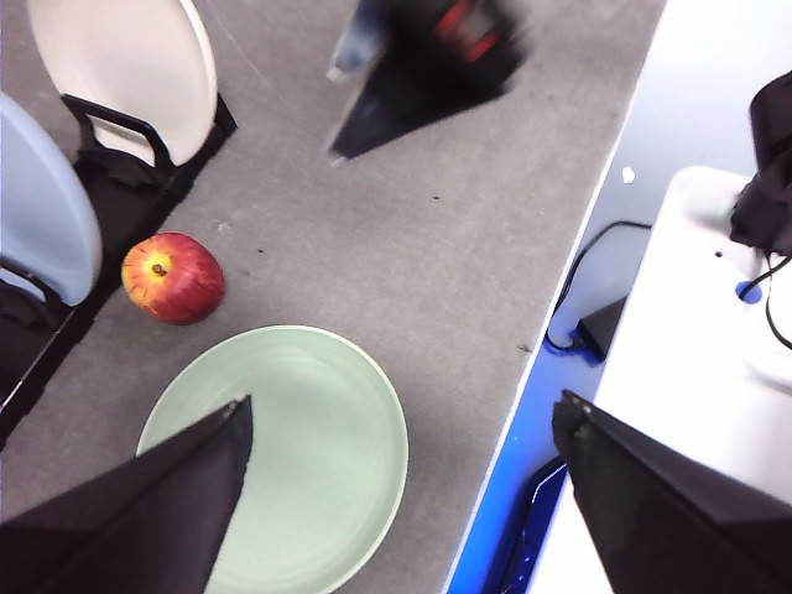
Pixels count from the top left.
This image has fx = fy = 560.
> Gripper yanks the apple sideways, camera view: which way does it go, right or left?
right
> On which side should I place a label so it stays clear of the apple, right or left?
right
